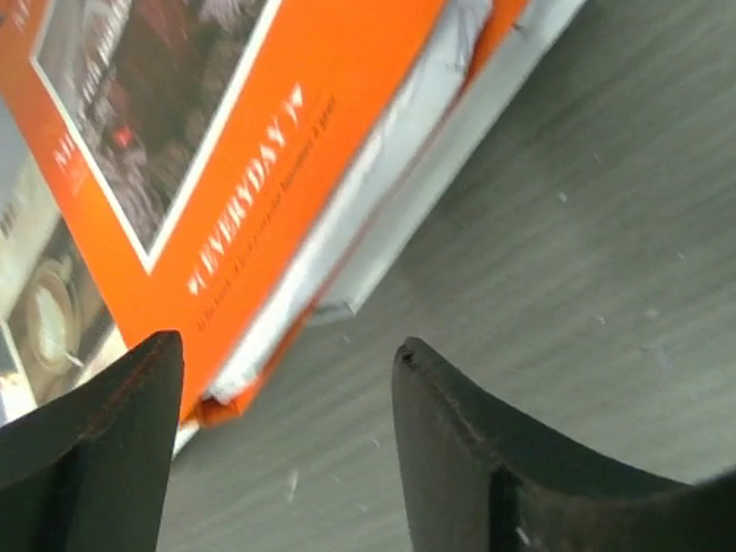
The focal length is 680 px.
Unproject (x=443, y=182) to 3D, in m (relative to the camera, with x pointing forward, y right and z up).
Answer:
(0.279, 0.030, 0.038)

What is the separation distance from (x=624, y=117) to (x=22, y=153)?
50.4 centimetres

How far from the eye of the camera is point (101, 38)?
0.251 meters

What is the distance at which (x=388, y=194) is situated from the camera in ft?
0.612

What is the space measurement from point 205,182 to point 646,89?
0.637 ft

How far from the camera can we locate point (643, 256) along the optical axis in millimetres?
301

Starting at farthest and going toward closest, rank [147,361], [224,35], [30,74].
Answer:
[30,74]
[224,35]
[147,361]

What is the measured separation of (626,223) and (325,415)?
0.698 ft

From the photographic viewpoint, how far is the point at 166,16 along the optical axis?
222mm

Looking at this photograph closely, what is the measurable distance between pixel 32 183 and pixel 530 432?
44.3 cm

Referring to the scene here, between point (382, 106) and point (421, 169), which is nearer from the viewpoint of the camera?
point (382, 106)

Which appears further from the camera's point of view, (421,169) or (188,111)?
(421,169)

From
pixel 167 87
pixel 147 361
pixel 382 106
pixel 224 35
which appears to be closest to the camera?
pixel 147 361

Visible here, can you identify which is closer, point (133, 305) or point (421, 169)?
point (133, 305)

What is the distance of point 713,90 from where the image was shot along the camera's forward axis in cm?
28.1

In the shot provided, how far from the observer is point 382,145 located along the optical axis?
0.558ft

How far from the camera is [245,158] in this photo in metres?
0.199

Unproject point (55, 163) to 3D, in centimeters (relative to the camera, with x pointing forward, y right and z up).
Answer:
(28.0, -13.4, 4.9)

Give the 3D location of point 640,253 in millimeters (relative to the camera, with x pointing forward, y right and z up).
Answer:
(302, 115, 10)

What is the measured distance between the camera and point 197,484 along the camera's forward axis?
1.694ft

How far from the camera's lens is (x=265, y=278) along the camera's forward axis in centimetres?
19.6

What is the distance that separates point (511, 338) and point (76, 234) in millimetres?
208

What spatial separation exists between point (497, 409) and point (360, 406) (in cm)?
30.9
